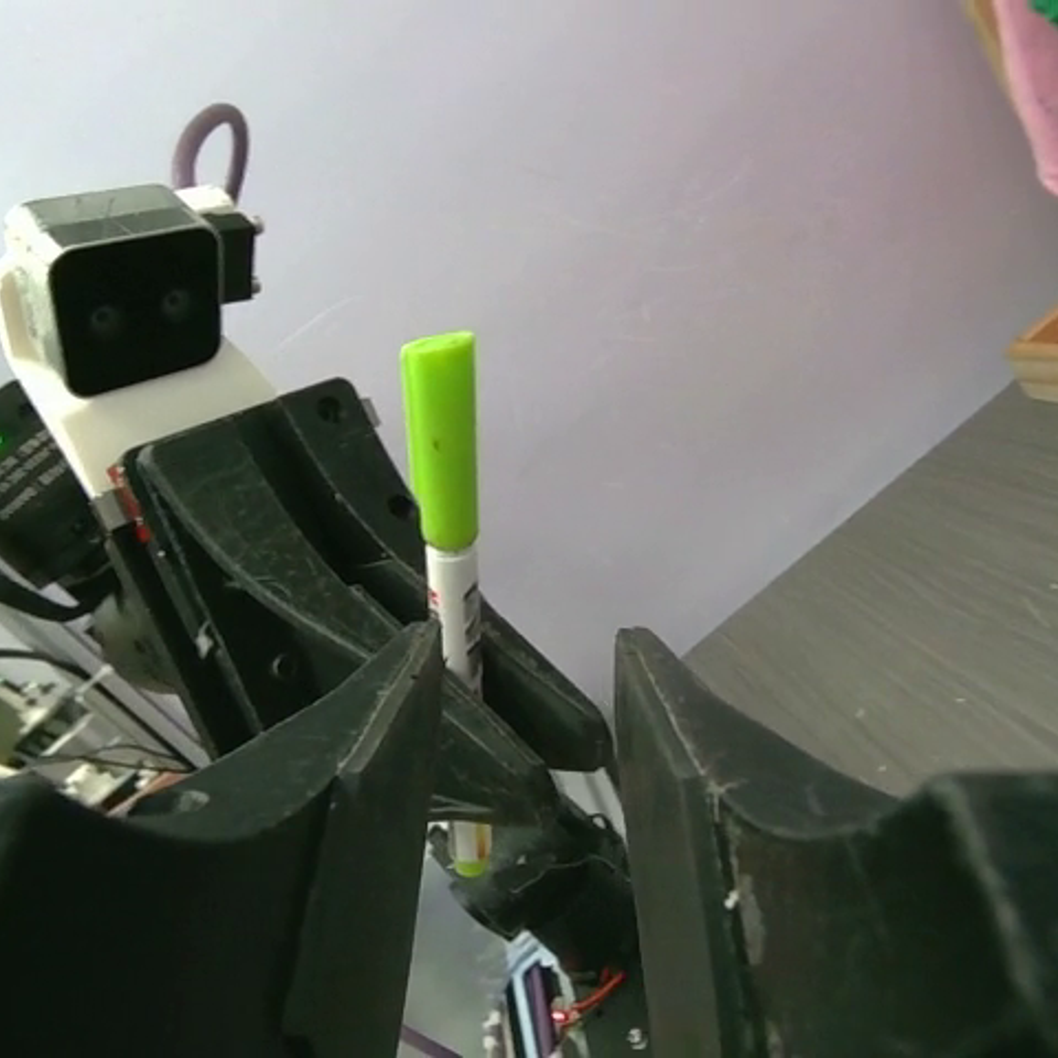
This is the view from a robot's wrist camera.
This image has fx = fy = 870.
The light green cap near (435,364): how wide? Answer in a sentence.
=> My estimate is 12 mm.
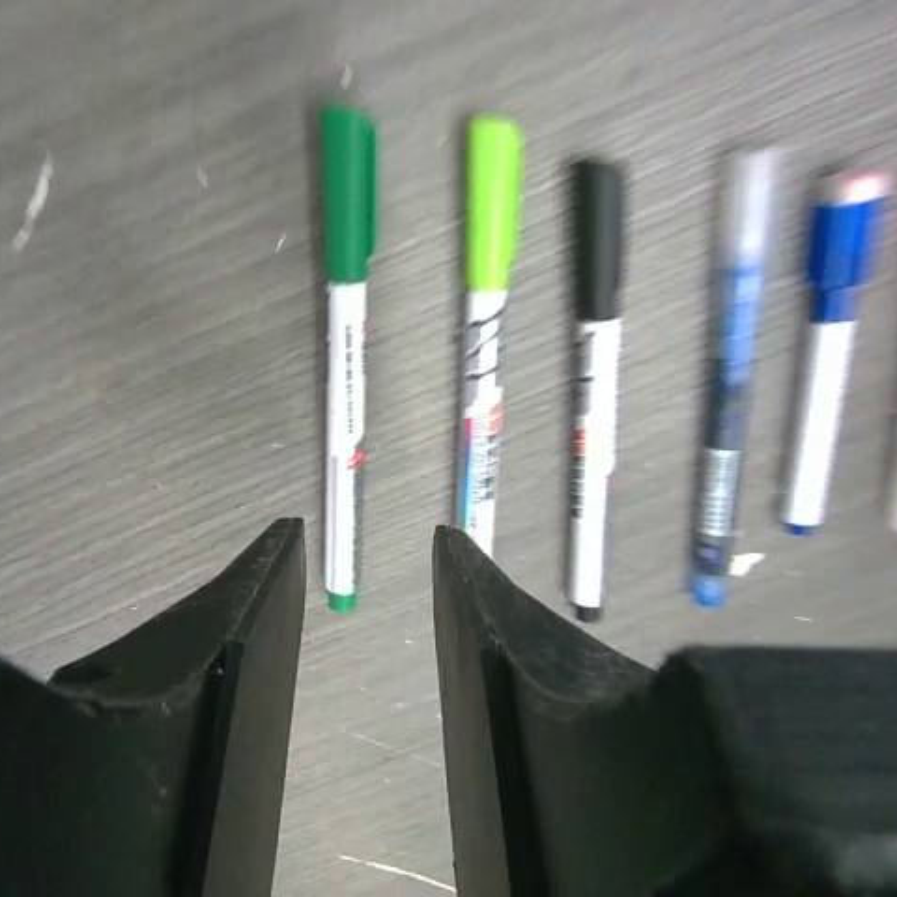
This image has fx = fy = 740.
The green pen cap near (494,139): how wide? Answer in a sentence.
=> My estimate is 13 mm.
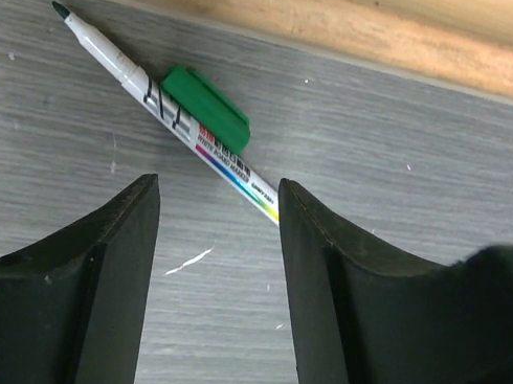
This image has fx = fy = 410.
The green cap: how wide? Answer in a sentence.
=> My estimate is 15 mm.
